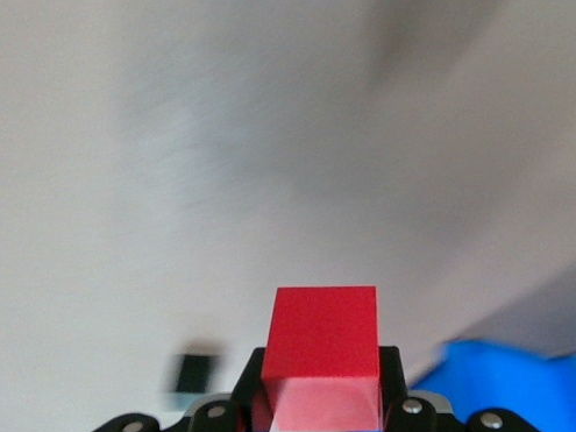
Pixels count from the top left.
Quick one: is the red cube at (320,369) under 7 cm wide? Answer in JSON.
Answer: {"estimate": true}
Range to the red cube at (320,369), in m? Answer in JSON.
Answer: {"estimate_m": 0.134}
